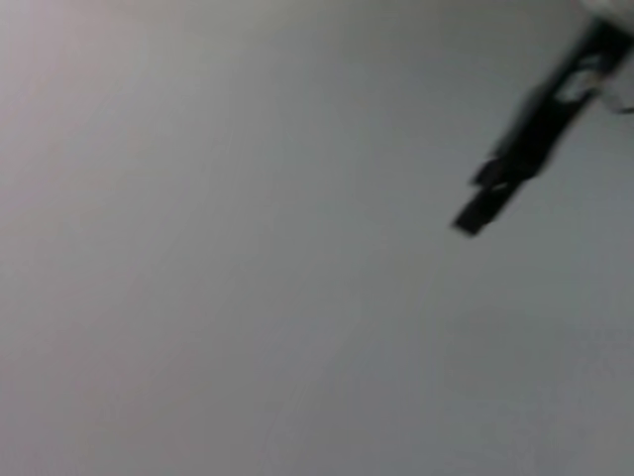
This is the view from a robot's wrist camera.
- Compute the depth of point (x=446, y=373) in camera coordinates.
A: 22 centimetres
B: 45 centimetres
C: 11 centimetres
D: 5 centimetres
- B
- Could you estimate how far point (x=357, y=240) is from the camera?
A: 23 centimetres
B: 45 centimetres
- B
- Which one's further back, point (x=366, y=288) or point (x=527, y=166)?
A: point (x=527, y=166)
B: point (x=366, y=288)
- B
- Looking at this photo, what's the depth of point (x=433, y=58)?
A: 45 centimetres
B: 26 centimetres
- A
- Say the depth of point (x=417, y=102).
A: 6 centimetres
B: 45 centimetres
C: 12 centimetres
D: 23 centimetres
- B
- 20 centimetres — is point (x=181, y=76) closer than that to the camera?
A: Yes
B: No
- B
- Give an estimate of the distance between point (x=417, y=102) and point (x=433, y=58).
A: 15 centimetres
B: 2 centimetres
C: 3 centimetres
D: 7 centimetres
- C
